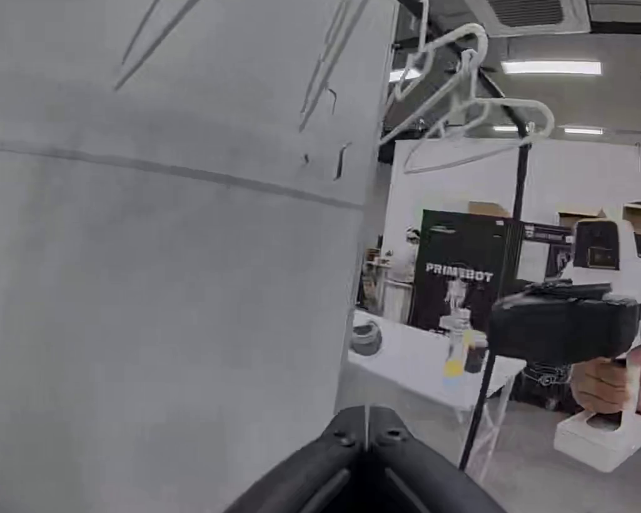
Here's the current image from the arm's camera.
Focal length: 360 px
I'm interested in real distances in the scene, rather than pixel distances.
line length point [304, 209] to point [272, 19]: 392 millimeters.
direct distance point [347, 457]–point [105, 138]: 531 millimeters.
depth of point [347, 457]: 83 millimeters.
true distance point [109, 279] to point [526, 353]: 524 millimeters.
